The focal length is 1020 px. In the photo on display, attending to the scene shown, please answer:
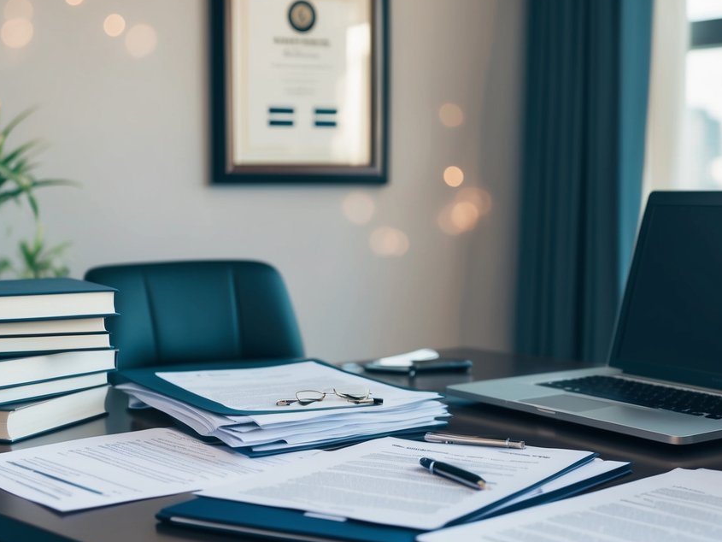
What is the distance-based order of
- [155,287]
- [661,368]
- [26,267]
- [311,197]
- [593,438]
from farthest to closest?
[311,197] → [26,267] → [155,287] → [661,368] → [593,438]

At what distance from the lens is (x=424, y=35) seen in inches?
128

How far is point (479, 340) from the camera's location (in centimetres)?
341

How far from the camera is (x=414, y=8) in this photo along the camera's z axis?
3227 mm

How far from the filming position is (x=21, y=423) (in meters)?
1.16

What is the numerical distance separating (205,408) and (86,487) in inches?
7.8

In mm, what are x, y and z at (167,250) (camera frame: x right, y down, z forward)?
(-539, -58, 2890)

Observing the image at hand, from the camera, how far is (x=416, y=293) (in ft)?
10.8

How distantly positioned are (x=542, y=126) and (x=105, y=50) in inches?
53.3

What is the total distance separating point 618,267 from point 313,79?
3.46 ft

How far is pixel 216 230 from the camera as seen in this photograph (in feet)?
9.69

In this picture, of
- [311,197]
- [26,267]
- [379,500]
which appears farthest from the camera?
[311,197]

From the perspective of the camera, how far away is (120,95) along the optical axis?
2813mm

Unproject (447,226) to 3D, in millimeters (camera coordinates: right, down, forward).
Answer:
(281, -143, 3324)

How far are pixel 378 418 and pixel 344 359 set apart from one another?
80.3 inches

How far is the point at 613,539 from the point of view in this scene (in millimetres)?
717

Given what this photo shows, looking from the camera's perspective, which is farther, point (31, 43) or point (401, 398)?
point (31, 43)

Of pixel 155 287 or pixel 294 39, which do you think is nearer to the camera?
pixel 155 287

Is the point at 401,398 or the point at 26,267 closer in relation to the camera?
the point at 401,398

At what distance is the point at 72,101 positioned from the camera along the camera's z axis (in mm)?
2750

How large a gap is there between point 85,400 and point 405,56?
2190 mm

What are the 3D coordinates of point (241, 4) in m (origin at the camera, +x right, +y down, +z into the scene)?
(-0.34, -0.75, 2.94)

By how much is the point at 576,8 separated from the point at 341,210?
95cm
